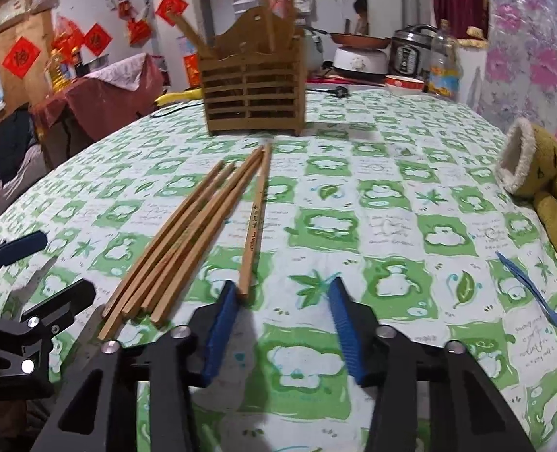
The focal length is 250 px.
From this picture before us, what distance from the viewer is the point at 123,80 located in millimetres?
1276

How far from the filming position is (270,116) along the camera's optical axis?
30.9 centimetres

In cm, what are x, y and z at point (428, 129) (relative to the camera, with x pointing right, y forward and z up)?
(24.4, 32.2, 15.8)

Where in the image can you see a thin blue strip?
(533, 291)

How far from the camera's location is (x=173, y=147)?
1.049 ft

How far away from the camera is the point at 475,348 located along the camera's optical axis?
0.081 m

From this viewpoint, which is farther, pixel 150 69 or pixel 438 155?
pixel 150 69

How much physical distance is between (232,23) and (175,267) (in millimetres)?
2806

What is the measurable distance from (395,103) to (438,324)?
1.744 feet

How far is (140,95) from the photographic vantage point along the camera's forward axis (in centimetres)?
150.8

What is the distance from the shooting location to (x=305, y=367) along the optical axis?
92 mm

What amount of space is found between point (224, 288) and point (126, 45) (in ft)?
10.868

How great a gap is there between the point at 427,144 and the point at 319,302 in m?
0.277

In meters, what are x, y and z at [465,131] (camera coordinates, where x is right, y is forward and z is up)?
(0.351, 0.334, 0.178)

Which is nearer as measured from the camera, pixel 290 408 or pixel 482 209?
pixel 290 408

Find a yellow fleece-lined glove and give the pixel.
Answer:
(550, 192)

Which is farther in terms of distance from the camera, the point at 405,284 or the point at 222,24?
the point at 222,24

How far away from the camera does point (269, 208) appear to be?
0.605 feet

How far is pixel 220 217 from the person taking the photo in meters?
0.175
